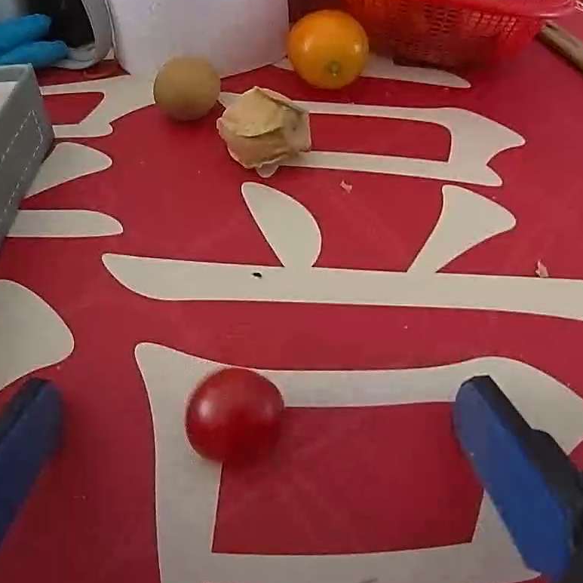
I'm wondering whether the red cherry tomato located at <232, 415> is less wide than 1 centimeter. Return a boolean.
False
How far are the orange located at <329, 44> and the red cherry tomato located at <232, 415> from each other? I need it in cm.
14 centimeters.
